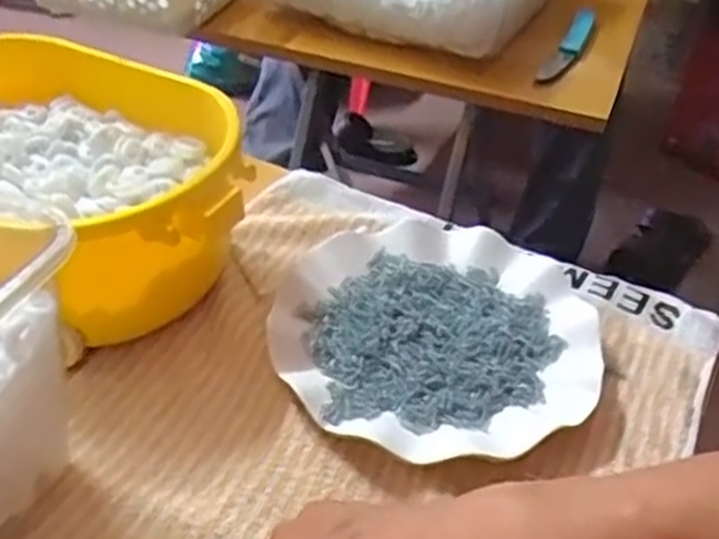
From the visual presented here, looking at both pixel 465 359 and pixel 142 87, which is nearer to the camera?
pixel 465 359

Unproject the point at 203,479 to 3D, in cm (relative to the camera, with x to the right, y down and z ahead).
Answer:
(-7.7, 10.4, 40.4)

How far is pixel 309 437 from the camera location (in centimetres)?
41.8

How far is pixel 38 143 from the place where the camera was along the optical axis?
523 mm

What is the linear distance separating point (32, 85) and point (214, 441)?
0.280 meters

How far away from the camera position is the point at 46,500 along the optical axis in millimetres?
386

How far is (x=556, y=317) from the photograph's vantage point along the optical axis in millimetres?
476

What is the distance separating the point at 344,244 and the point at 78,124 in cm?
18.9

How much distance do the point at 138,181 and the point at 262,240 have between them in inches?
3.56

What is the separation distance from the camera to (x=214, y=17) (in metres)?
0.807

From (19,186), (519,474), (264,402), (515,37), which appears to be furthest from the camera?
(515,37)

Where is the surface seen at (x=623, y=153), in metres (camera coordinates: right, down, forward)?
(0.447, -0.196, 1.384)

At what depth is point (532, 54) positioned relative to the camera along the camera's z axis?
77.5cm

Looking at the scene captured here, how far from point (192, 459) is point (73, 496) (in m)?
0.058

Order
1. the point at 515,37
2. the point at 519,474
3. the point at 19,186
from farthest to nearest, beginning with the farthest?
the point at 515,37 > the point at 19,186 > the point at 519,474

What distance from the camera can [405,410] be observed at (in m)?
0.424

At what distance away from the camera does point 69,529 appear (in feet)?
1.235

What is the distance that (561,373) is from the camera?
1.454 feet

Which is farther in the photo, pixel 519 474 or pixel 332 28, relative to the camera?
pixel 332 28

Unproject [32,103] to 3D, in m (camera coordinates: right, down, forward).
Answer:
(-0.215, -0.109, 0.550)

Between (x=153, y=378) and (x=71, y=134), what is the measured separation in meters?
0.177

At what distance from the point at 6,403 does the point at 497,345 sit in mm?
255

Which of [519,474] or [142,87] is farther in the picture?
[142,87]
